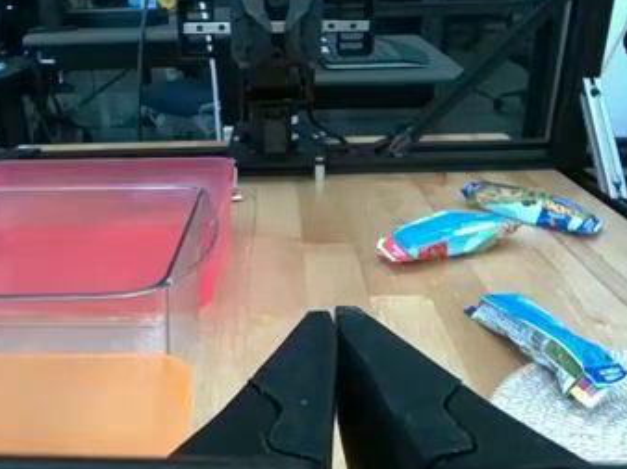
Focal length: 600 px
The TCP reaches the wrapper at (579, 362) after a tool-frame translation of 169mm to the right, 131mm down and 195mm forward.
